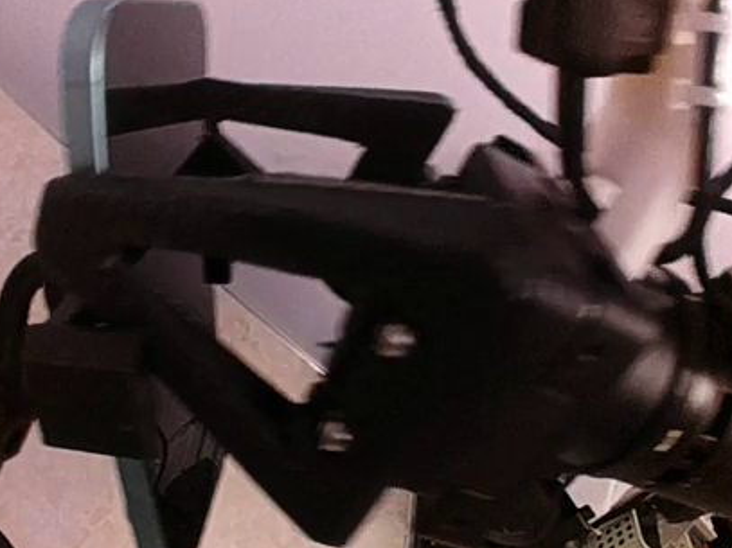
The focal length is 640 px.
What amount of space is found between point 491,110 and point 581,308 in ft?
1.62

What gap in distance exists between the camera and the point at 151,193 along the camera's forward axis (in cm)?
9.5

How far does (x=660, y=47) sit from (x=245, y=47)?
0.51 meters

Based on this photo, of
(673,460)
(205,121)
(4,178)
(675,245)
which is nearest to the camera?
(675,245)

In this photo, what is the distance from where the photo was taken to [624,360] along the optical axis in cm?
9.9

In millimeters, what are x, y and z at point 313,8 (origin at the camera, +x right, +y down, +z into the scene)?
(-47, -238, 534)

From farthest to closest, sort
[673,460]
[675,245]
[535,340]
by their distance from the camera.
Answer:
[673,460] > [675,245] > [535,340]

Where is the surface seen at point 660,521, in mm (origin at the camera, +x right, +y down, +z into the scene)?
(430, 357, 807)

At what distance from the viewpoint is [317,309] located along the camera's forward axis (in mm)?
650

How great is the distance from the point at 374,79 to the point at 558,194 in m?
0.45

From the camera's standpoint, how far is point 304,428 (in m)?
0.11

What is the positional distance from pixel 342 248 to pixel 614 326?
4.4cm

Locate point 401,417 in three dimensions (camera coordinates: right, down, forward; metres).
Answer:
(0.006, 0.022, 0.097)

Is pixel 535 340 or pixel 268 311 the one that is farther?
pixel 268 311

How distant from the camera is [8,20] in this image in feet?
1.85

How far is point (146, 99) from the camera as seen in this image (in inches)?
4.58

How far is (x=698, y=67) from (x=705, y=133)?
1.3cm

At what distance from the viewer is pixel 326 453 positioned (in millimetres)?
103

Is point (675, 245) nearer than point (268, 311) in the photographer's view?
Yes

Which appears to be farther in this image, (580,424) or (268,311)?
(268,311)

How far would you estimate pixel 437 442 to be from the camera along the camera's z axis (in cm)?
9.9

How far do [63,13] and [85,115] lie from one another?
1.898ft

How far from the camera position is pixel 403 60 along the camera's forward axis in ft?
1.79
